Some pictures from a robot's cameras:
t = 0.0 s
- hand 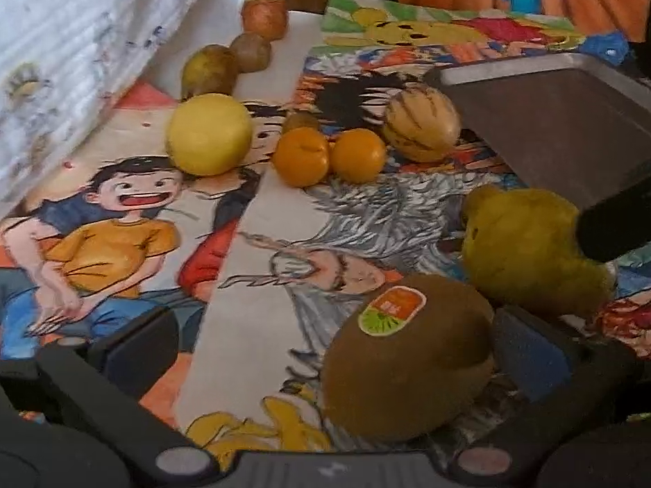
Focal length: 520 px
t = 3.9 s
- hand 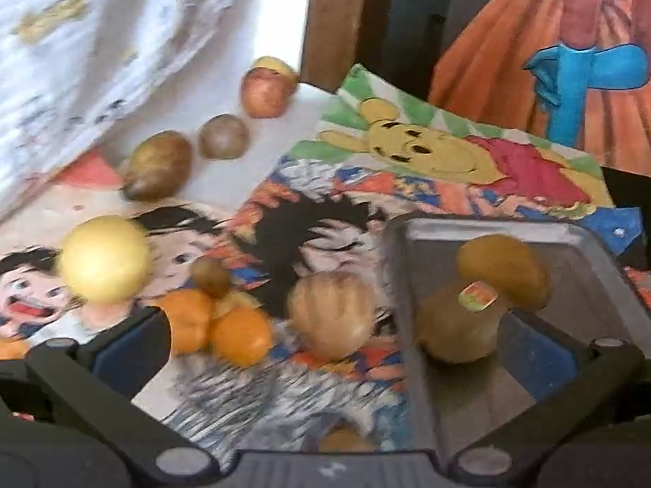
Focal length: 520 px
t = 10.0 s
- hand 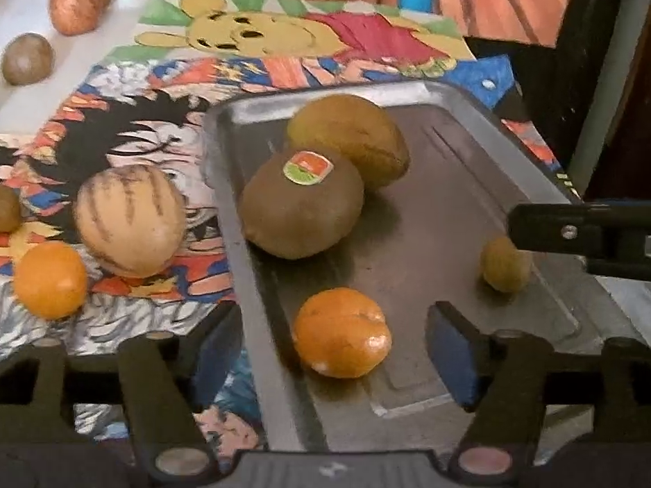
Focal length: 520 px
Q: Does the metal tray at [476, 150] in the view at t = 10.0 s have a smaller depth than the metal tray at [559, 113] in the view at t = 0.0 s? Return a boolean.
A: true
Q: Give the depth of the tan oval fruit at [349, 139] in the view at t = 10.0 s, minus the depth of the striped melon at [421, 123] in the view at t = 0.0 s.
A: -4.7 centimeters
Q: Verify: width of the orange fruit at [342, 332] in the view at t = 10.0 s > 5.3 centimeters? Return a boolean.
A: false
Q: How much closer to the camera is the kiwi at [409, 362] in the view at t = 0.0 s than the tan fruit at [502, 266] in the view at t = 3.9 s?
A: 18.4 centimeters
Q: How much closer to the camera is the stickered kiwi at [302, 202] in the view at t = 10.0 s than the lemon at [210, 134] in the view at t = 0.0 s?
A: 8.8 centimeters
